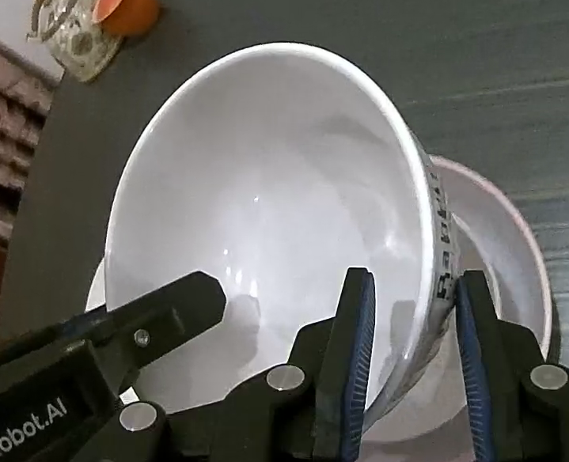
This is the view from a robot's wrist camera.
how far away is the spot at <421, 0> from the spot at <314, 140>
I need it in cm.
The direct distance between the spot at <314, 140> and the spot at <421, 0> works out to 24.4 cm.
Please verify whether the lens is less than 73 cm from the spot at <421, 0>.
yes
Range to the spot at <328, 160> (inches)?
The distance from the camera to the spot at <328, 160> is 6.6 in.
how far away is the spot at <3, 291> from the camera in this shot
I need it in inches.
In this image, the depth of the spot at <3, 291> is roughly 25.2 in.
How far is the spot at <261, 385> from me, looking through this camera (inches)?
From the viewpoint of this photo, the spot at <261, 385> is 3.3 in away.
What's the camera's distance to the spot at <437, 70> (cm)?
Along the camera's viewing axis, the spot at <437, 70> is 30.9 cm out.
